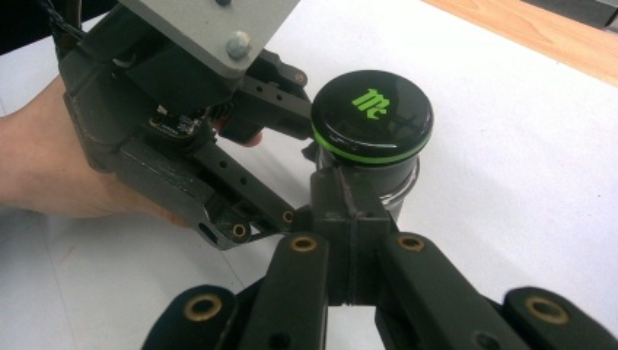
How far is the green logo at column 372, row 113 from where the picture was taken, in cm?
I'd estimate 10.4 centimetres.

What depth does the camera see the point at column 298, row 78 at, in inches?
6.3 inches.

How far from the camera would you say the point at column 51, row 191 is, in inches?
Close to 5.5 inches.

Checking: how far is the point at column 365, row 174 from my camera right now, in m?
The camera is 0.090 metres from the point at column 365, row 174.

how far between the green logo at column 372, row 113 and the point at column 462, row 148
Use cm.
approx 14.7 centimetres

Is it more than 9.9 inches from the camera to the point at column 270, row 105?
no

